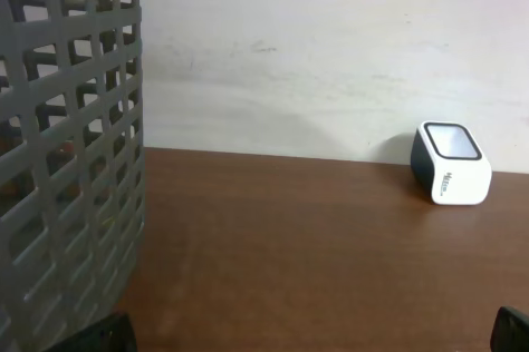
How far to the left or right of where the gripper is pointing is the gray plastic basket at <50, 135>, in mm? left by 125
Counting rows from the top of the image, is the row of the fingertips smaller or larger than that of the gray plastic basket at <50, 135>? larger
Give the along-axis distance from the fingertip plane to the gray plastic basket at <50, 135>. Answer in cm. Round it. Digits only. 10
